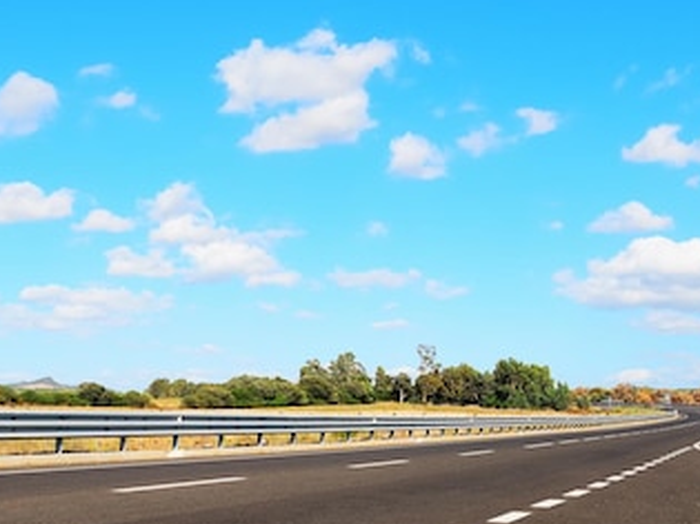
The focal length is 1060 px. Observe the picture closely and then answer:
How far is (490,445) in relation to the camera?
112 feet

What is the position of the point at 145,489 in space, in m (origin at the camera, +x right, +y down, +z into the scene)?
(-2.52, 2.82, 12.78)

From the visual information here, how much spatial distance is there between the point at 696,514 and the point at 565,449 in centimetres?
1979

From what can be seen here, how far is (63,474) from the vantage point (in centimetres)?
1579

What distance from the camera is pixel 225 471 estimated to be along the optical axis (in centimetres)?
1693

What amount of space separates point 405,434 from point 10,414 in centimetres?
2338

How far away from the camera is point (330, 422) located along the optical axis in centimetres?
3089

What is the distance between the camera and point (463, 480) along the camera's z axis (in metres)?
16.5

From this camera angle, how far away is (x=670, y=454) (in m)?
31.7

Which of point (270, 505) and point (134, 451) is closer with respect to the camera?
point (270, 505)

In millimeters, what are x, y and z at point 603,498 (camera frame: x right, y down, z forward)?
(3273, 3103, 14222)

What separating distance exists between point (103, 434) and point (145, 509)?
10.4m

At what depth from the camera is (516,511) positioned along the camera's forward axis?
11788mm

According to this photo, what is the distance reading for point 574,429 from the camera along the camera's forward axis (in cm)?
6483

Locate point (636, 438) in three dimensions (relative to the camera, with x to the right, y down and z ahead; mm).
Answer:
(12489, 7833, 48288)

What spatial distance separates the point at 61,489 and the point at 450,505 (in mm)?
4710

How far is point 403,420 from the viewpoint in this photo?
1490 inches

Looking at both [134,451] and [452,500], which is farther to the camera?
[134,451]

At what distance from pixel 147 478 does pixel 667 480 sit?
359 inches

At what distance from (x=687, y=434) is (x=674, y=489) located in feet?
148
